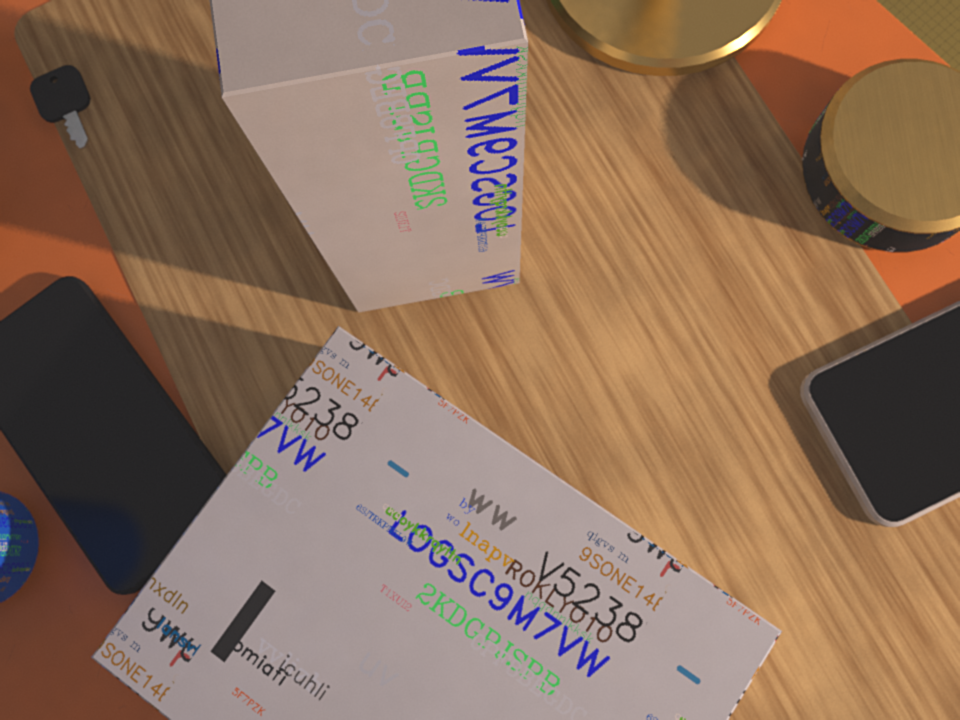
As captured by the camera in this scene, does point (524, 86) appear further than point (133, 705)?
No

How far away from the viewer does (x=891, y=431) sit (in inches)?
15.53

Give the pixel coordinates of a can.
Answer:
[889,156]

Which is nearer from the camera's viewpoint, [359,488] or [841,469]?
[359,488]

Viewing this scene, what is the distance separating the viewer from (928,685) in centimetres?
37.9

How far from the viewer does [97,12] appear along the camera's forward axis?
1.514 ft

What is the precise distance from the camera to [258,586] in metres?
0.340

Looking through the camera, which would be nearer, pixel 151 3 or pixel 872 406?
pixel 872 406

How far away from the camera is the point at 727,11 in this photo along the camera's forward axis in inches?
17.09

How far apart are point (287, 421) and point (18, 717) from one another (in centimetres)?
18.7

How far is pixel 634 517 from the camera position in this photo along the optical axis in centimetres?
39.8

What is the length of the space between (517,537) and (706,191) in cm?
19.9

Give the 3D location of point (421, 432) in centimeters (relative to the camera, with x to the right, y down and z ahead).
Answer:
(-2.3, 2.9, 35.1)

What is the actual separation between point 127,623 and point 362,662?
0.092 m

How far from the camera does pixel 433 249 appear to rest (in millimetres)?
356

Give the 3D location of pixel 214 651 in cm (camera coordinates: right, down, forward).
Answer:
(-10.1, 11.1, 33.6)

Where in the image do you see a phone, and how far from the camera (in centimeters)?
(100,434), 40.6 centimeters

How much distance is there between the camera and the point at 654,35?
0.433 metres

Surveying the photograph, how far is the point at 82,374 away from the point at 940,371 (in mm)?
394
